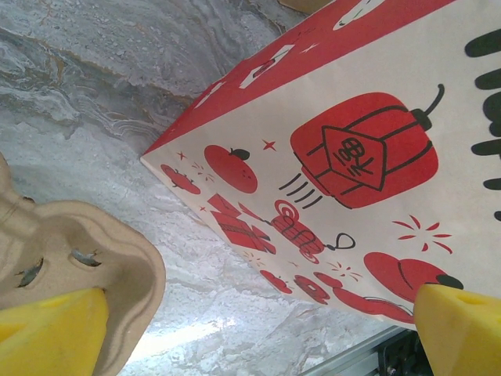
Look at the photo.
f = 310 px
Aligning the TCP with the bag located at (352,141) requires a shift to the right.
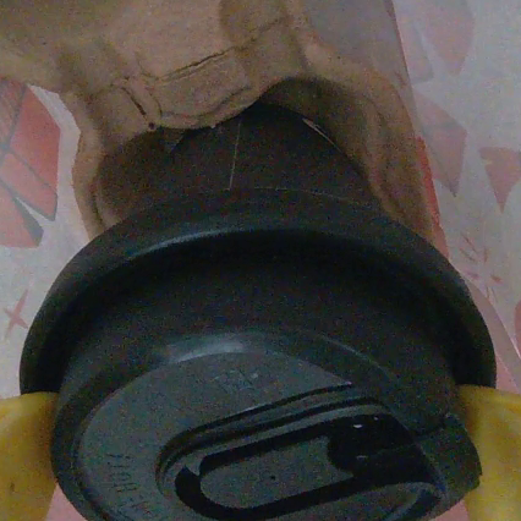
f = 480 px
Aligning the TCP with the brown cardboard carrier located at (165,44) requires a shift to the left.
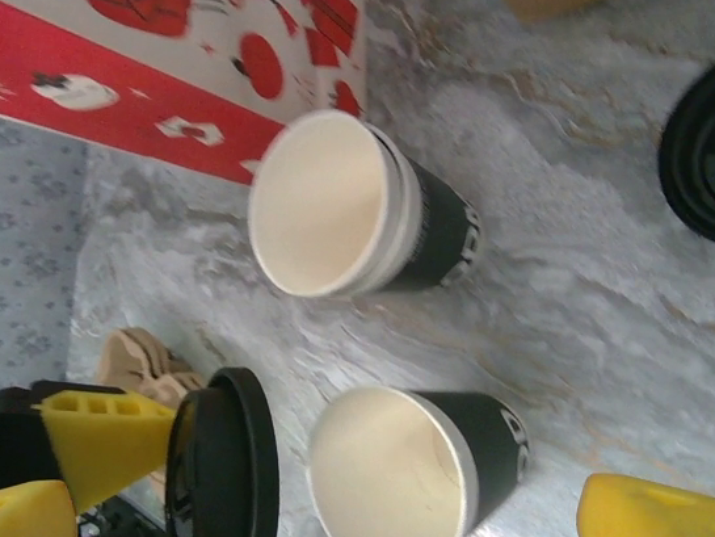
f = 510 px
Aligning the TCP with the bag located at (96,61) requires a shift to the left.
